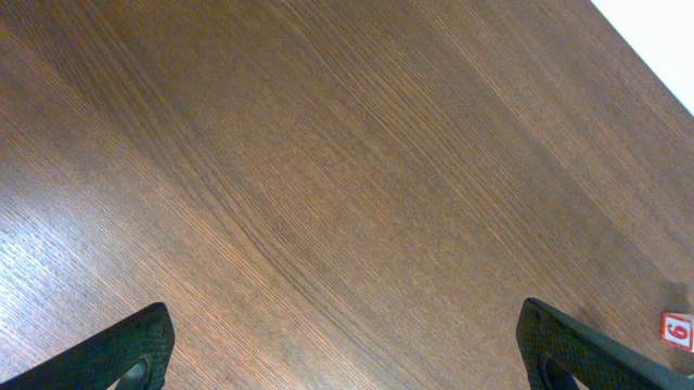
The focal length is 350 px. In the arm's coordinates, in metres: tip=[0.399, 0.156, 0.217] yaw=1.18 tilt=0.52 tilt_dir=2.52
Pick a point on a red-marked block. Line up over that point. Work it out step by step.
Red-marked block: pixel (676, 326)
Spot straight below the gripper: (314, 245)
Error right in the picture ≈ 0.359 m
Error up in the picture ≈ -0.081 m
Picture right, in the arm's axes = (cos(yaw), sin(yaw)) = (cos(1.18), sin(1.18)) = (0.381, 0.925)
Picture up, in the arm's axes = (-sin(yaw), cos(yaw)) = (-0.925, 0.381)
Move = error right × picture right + error up × picture up = 0.359 × (0.381, 0.925) + (-0.081) × (-0.925, 0.381) = (0.212, 0.301) m
New position = tip + move = (0.399, 0.156) + (0.212, 0.301) = (0.611, 0.457) m
Length of the move = √(0.212² + 0.301²) = 0.368 m
Lined up to begin with (within 0.02 m)? 0.368 ≥ 0.02, so no
